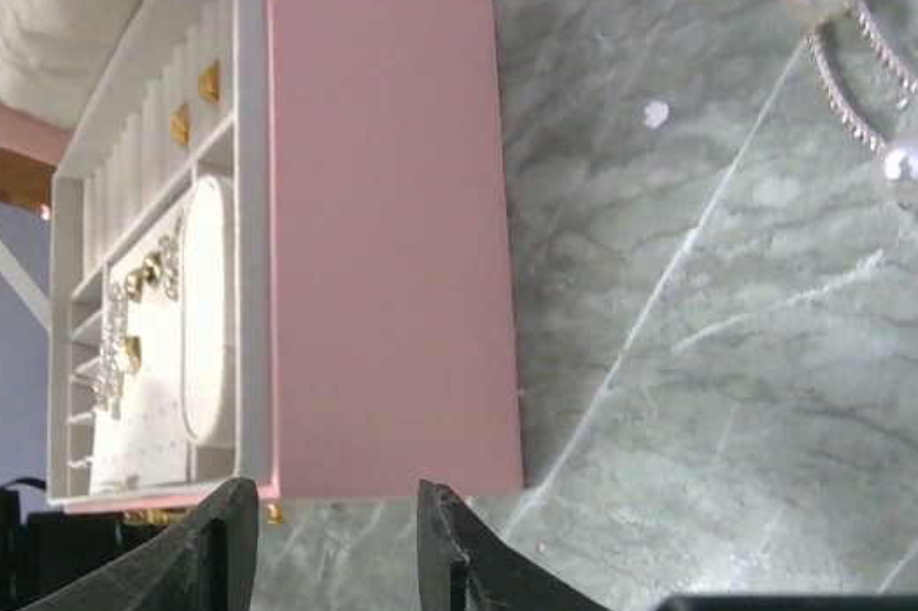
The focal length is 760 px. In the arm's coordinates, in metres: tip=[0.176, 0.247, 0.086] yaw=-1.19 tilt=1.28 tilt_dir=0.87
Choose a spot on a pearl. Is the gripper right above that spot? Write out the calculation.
Pearl: pixel (917, 167)
Spot straight below the gripper: (607, 505)
Error right in the image ≈ 0.077 m
Error up in the image ≈ 0.058 m
Image right, in the arm's axes = (cos(yaw), sin(yaw)) = (cos(-1.19), sin(-1.19)) = (0.372, -0.928)
Image up, in the arm's axes = (-sin(yaw), cos(yaw)) = (0.928, 0.372)
Move = error right × image right + error up × image up = 0.077 × (0.372, -0.928) + 0.058 × (0.928, 0.372) = (0.082, -0.050) m
New position = tip + move = (0.176, 0.247) + (0.082, -0.050) = (0.258, 0.197) m
Length of the move = √(0.082² + (-0.050)²) = 0.096 m
Lined up (within 0.02 m)? 0.096 ≥ 0.02, so no
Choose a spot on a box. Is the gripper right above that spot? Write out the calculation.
Box: pixel (389, 237)
Spot straight below the gripper: (607, 505)
Error right in the image ≈ -0.027 m
Error up in the image ≈ 0.069 m
Image right, in the arm's axes = (cos(yaw), sin(yaw)) = (cos(-1.19), sin(-1.19)) = (0.372, -0.928)
Image up, in the arm's axes = (-sin(yaw), cos(yaw)) = (0.928, 0.372)
Move = error right × image right + error up × image up = -0.027 × (0.372, -0.928) + 0.069 × (0.928, 0.372) = (0.054, 0.051) m
New position = tip + move = (0.176, 0.247) + (0.054, 0.051) = (0.230, 0.298) m
Length of the move = √(0.054² + 0.051²) = 0.074 m
Lined up (within 0.02 m)? 0.074 ≥ 0.02, so no
